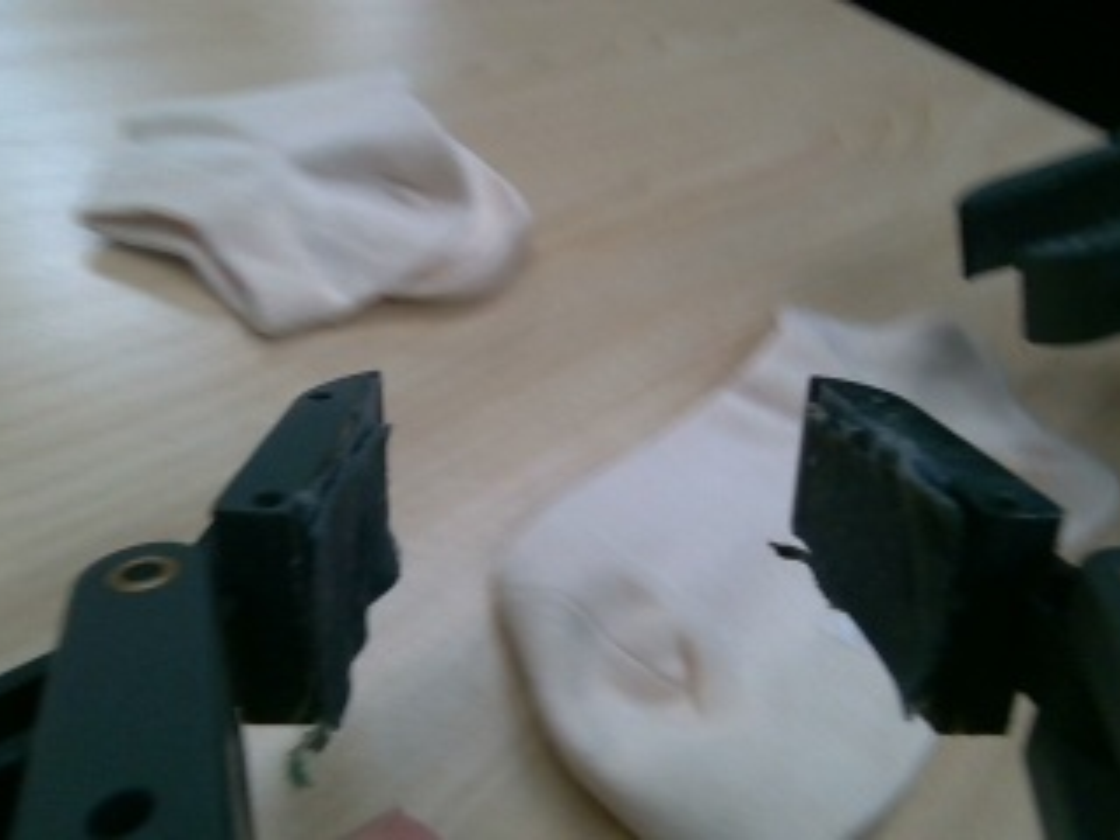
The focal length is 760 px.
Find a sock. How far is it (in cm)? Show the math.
Location: (323, 204)
Edge pixels: (110, 238), (497, 177)
Apparent span = √((497 − 110)² + (238 − 177)²) = 392 px
True span ≈ 10.8 cm
Depth = focal length × true span ÷ apparent span = 760 × 10.8 ÷ 392 = 20.9 cm
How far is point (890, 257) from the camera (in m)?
0.278
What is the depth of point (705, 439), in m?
0.188
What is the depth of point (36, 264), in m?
0.182
